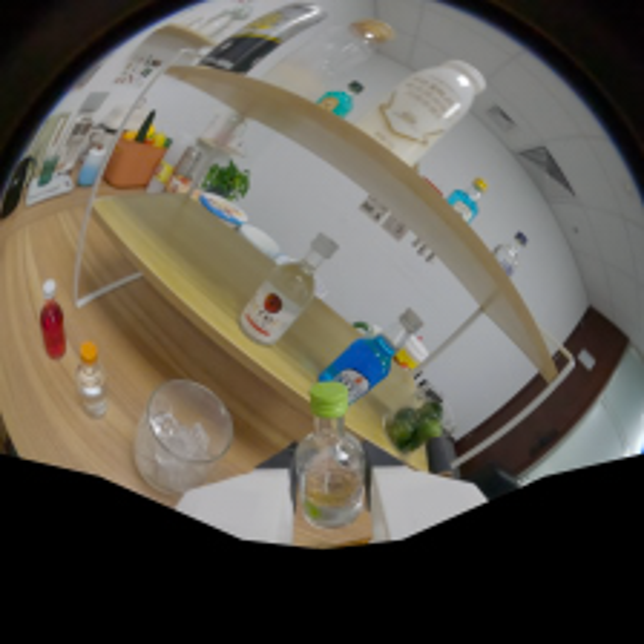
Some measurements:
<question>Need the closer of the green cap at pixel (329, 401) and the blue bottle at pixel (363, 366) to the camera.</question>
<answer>The green cap.</answer>
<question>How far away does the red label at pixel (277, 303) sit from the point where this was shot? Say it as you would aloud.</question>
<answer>Seven inches.</answer>
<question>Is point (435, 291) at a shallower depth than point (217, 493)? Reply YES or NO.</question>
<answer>NO.</answer>
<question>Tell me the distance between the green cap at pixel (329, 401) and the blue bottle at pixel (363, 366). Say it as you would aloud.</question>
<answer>Four inches.</answer>
